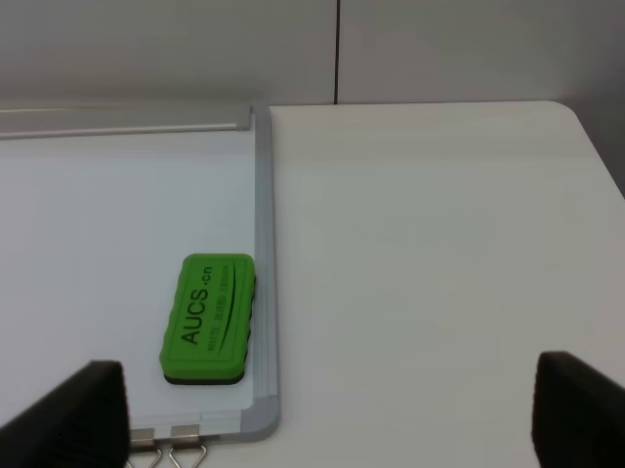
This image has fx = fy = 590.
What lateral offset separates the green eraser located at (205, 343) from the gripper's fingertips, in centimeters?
7.1 cm left, more or less.
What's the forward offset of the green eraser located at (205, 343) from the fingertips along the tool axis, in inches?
Approximately 10.2 in.
